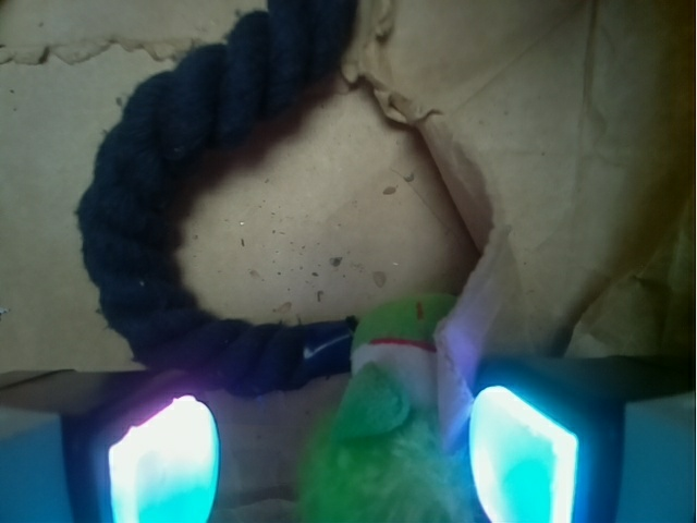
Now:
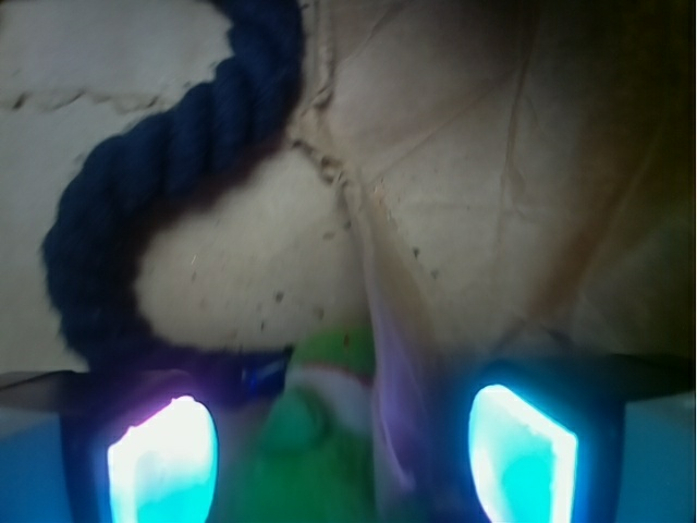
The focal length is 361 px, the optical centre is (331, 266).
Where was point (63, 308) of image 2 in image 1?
[101, 283]
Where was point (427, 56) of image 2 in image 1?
out of view
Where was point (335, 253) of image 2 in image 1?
[398, 210]
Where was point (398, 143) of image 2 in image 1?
[465, 81]
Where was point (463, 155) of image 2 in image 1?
[537, 94]
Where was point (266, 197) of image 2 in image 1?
[319, 150]
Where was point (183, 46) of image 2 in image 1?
out of view
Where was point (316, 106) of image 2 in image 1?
[377, 38]
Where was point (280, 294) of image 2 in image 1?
[337, 259]
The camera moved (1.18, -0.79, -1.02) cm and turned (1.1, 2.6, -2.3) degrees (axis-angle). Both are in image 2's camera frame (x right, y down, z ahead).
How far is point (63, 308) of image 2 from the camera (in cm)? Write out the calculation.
Same point in image 1: (101, 283)
Lens distortion: too large to triangulate
Depth by eye ≈ 8.1 cm
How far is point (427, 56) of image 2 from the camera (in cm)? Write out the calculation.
Same point in image 1: out of view, so can't triangulate
Depth by eye ≈ 8.9 cm
